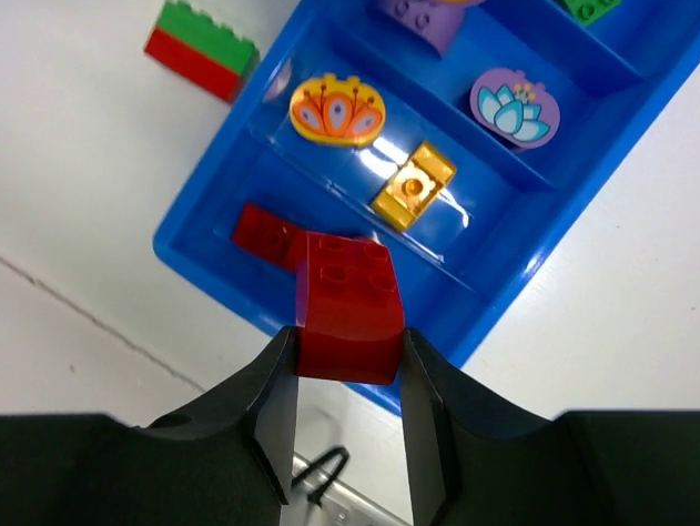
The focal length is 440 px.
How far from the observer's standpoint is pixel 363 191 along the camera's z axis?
327 millimetres

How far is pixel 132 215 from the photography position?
33.7 centimetres

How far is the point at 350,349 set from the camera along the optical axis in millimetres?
129

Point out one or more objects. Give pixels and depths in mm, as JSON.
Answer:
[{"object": "red brick", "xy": [347, 306], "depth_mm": 136}, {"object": "yellow brick", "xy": [414, 184], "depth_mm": 307}]

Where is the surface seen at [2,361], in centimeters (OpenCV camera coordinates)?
(-28.2, 8.0, 35.4)

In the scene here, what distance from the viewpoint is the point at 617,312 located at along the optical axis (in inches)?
13.62

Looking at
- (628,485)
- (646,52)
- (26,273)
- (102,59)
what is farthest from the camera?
(26,273)

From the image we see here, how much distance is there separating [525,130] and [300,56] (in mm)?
152

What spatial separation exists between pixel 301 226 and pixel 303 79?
0.103 meters

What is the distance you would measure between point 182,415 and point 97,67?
33.5cm

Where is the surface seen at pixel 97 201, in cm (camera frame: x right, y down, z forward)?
(-19.4, -4.7, 33.6)

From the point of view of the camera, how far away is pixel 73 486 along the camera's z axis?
32 millimetres

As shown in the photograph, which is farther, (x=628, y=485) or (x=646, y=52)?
(x=646, y=52)

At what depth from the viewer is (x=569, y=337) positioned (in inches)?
13.79

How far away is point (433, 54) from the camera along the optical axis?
31.0 cm

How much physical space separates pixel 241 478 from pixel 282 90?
0.247 metres

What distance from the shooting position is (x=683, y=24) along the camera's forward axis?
258 millimetres

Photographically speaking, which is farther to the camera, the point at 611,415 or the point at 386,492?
the point at 386,492
